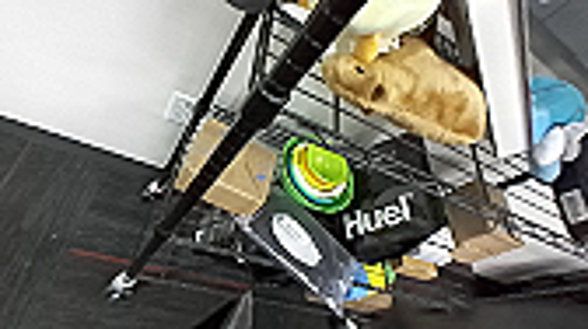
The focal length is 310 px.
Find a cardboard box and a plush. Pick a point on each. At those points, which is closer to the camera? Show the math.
Cardboard box: pixel (236, 190), depth ≈ 59.7 cm
Plush: pixel (407, 85), depth ≈ 31.2 cm
Depths: 31.2 < 59.7
Answer: plush
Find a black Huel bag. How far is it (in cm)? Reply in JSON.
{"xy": [393, 218], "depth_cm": 70.2}
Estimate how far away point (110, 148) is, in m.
1.033
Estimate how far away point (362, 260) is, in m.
0.775
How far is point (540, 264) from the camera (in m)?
1.623
